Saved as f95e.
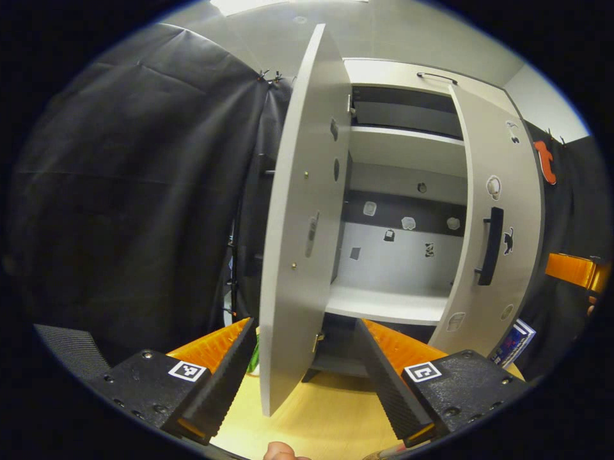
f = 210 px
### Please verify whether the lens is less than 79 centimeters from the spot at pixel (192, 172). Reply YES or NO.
YES

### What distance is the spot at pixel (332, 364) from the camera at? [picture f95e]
40 centimeters

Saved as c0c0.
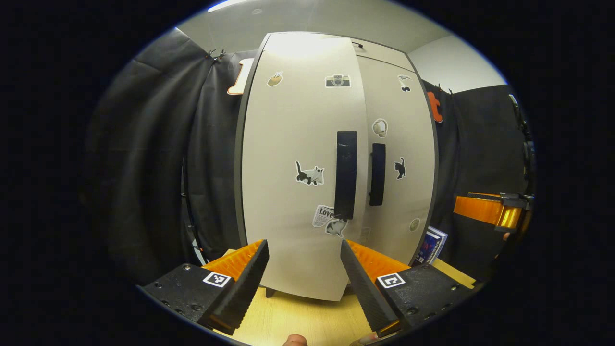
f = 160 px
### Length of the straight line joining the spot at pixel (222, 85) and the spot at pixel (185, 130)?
31 centimeters

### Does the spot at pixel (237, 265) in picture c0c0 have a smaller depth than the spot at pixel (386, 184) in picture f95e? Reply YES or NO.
YES

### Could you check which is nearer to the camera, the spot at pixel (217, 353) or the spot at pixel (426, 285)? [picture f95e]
The spot at pixel (217, 353)

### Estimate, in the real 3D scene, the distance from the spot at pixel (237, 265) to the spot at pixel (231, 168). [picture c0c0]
61 centimeters

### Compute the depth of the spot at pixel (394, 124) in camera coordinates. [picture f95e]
55 centimeters

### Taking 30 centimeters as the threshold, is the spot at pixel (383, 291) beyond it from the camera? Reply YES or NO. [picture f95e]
YES

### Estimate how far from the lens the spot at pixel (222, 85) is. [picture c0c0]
56 centimeters

